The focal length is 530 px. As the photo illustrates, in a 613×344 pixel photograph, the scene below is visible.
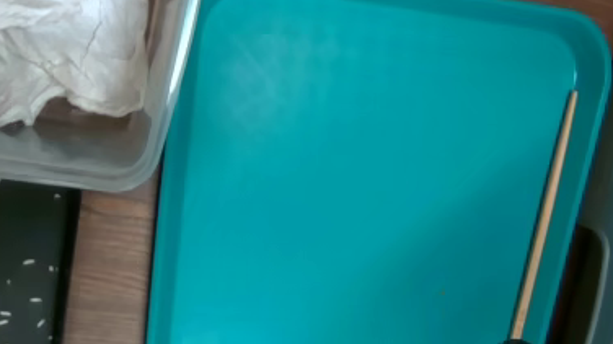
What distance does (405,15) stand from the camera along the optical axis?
355 millimetres

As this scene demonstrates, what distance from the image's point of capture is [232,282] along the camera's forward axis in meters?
0.357

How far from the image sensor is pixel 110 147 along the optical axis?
0.909ft

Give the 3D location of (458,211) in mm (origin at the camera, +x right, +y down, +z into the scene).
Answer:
(108, 28, 398)

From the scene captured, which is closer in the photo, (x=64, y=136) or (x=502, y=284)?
(x=64, y=136)

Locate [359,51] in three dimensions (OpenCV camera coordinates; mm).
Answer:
(33, -78, 350)

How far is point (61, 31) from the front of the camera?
0.912ft

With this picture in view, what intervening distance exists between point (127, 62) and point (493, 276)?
0.306 metres

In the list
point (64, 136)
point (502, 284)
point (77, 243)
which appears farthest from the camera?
point (502, 284)

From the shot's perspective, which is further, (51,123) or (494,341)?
(494,341)

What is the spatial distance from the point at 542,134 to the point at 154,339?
310 mm

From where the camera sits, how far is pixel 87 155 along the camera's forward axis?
0.251 m

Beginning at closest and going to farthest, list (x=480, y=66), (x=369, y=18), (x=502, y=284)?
(x=369, y=18) → (x=480, y=66) → (x=502, y=284)

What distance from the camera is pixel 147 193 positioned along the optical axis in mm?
329

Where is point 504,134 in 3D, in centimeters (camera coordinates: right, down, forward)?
(13.8, -2.7, 39.6)

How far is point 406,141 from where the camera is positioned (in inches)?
14.70

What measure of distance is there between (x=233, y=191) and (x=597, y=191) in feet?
0.889

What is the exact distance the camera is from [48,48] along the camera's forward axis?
10.92 inches

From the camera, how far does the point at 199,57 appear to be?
31.8 cm

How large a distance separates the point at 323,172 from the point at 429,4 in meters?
0.128

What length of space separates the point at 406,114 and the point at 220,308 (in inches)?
7.19

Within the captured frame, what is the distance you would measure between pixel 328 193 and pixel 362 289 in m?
0.078
